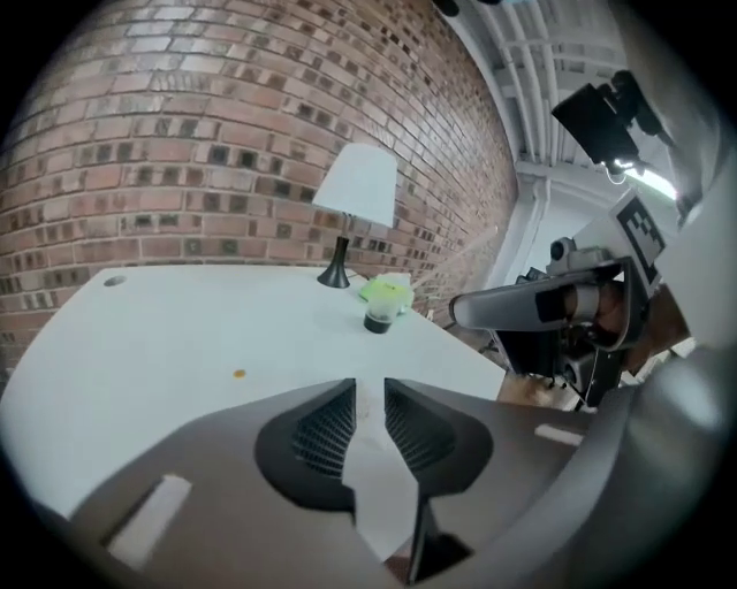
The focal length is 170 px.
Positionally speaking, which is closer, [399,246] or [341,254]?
[341,254]

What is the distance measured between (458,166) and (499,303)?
118.8cm

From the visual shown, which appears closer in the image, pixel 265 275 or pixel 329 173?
pixel 329 173

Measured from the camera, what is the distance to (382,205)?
1.203 ft

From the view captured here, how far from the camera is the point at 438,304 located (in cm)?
151.8

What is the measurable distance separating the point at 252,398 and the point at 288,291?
10.37 inches

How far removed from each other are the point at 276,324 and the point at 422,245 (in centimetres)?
89.9

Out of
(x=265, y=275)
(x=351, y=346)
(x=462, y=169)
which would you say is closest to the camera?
(x=351, y=346)

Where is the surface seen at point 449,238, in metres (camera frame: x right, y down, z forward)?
(0.583, -0.393, 1.135)

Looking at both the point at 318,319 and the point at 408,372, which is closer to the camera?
the point at 408,372

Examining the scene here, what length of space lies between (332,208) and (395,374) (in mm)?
332

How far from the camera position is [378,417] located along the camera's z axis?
6.48 inches

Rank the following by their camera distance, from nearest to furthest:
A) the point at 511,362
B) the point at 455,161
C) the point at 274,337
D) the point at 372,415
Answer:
1. the point at 511,362
2. the point at 372,415
3. the point at 274,337
4. the point at 455,161

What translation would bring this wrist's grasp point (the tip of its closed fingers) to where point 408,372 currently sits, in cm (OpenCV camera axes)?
(5.2, 6.3, 13.1)

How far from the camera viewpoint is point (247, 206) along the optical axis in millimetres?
380

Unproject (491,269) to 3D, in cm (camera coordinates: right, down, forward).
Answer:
(205.4, -40.3, 252.1)

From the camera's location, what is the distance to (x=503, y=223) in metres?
2.05

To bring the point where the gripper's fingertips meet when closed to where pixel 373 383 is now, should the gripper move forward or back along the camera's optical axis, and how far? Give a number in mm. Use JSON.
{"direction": "forward", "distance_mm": 97}

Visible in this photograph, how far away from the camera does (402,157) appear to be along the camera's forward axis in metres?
0.60

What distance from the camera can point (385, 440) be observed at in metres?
0.14

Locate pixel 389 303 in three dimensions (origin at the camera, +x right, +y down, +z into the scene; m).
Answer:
(0.039, 0.016, 0.298)

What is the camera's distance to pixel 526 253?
2.05 metres

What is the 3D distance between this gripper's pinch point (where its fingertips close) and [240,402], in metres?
0.14

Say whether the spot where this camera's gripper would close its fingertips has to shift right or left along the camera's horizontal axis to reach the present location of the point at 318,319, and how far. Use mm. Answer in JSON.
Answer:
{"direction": "left", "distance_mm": 97}

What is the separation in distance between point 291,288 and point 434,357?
1.119 ft

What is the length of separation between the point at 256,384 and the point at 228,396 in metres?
0.03

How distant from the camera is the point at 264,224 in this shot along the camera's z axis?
432 millimetres
